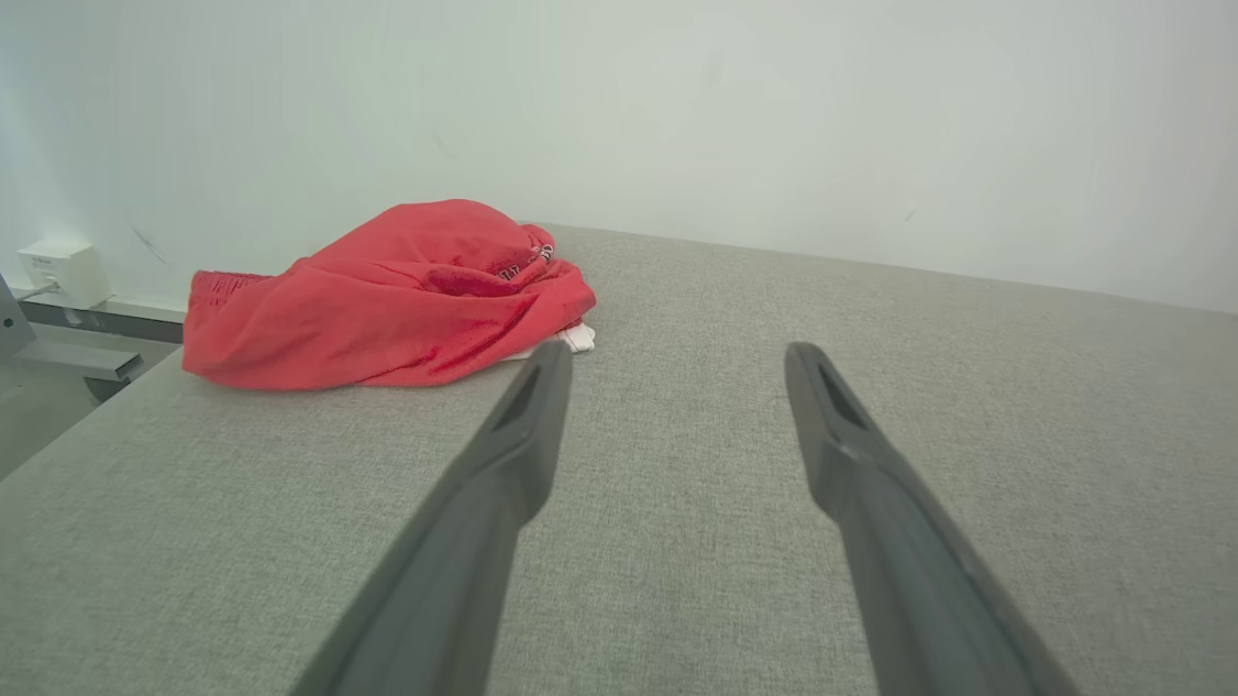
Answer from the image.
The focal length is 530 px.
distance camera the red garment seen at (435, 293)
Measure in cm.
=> 29.3
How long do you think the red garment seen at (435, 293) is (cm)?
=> 21.2
